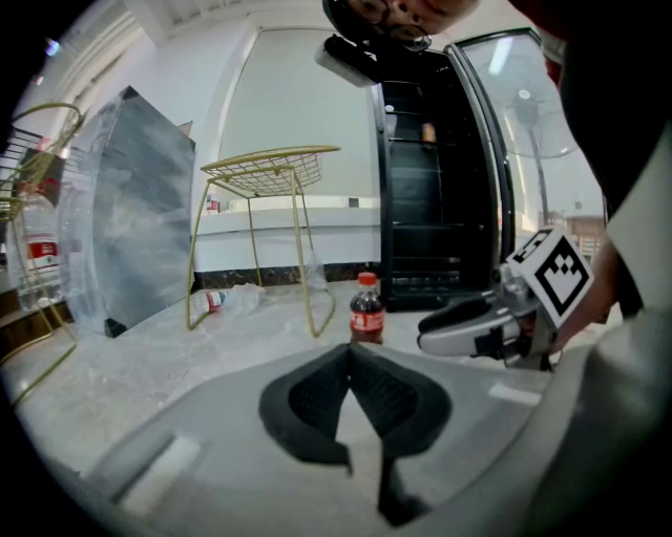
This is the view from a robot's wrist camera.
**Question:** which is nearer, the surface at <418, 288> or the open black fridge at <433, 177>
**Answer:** the surface at <418, 288>

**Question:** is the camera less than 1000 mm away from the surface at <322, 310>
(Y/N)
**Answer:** Y

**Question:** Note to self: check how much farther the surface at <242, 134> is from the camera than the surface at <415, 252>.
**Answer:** 265 mm

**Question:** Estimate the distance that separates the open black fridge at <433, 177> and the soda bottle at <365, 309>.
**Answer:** 722 mm

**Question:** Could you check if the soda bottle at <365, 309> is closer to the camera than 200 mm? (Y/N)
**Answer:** N

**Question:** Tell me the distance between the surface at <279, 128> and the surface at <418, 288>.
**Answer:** 1299 mm

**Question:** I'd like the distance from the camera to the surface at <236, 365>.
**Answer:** 234 mm

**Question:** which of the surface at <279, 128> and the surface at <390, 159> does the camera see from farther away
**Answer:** the surface at <279, 128>

